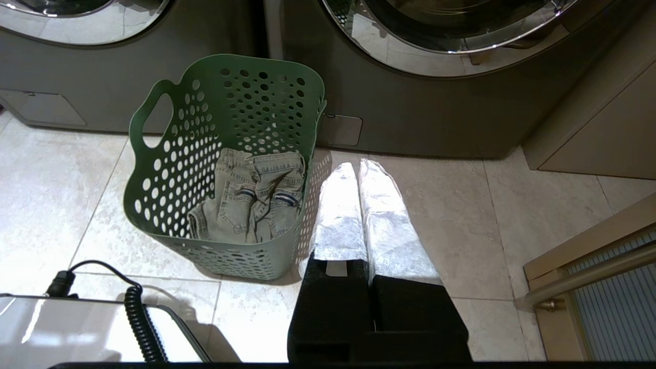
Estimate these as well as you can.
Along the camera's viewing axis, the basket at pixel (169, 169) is 604 millimeters out.
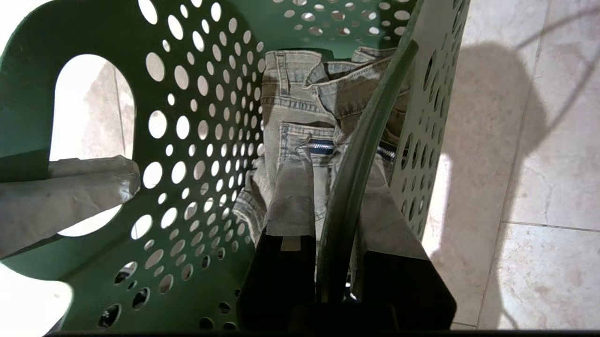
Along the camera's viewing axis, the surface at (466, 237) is 483 millimeters out.
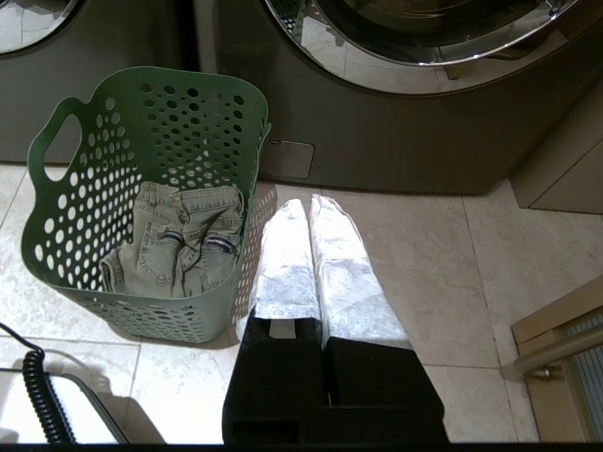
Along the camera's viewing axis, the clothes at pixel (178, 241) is 764 millimeters out.
